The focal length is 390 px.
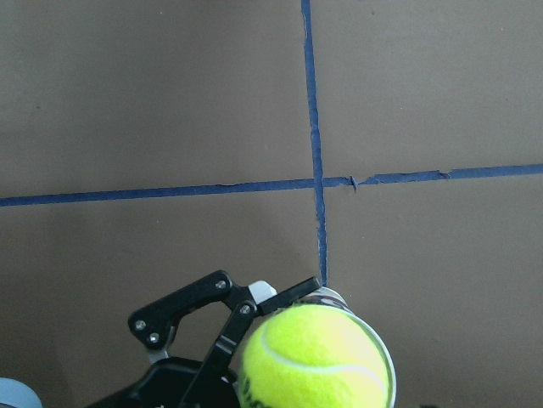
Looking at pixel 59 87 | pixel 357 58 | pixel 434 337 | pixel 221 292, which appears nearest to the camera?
pixel 221 292

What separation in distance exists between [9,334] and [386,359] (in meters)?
0.44

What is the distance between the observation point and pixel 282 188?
42.3 cm

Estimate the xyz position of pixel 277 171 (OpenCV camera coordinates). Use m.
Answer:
(0.006, -0.034, 0.425)

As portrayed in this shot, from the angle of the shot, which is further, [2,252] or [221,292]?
[2,252]

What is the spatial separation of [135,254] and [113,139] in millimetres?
133

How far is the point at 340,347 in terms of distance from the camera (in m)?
0.15

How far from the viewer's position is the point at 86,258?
43.3 centimetres

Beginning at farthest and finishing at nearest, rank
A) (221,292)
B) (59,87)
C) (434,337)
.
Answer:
(59,87) > (434,337) > (221,292)

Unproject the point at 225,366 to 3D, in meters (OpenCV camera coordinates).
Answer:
(-0.025, 0.086, 0.205)

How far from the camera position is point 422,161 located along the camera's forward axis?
412mm

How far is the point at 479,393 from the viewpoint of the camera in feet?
1.25

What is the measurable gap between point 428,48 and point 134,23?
33.5 cm

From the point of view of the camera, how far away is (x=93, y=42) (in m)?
0.46

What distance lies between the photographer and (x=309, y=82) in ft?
1.42

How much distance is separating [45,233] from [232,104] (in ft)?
0.84

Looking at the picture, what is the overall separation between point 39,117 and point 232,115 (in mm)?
227

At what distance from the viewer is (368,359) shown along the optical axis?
0.15 meters

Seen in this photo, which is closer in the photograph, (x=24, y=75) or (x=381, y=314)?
(x=381, y=314)

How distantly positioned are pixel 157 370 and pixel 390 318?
0.26m

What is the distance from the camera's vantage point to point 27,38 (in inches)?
18.44

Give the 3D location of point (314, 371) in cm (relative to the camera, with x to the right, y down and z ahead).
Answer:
(1.5, 6.0, 14.1)

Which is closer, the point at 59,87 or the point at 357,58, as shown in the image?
the point at 357,58
